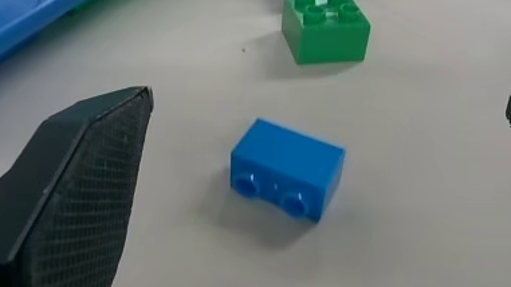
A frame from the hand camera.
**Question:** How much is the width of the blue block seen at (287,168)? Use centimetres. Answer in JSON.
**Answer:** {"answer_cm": 2}

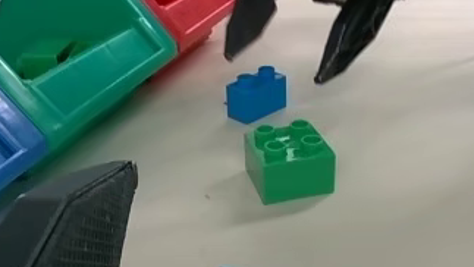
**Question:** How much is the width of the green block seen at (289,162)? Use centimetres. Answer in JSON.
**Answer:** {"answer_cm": 4}

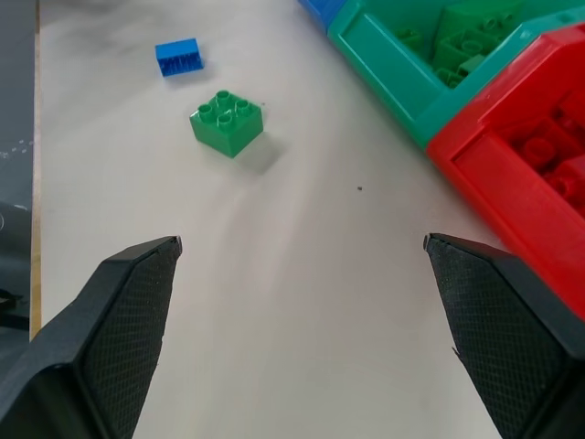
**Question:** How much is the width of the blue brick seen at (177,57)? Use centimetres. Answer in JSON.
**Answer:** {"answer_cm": 3}

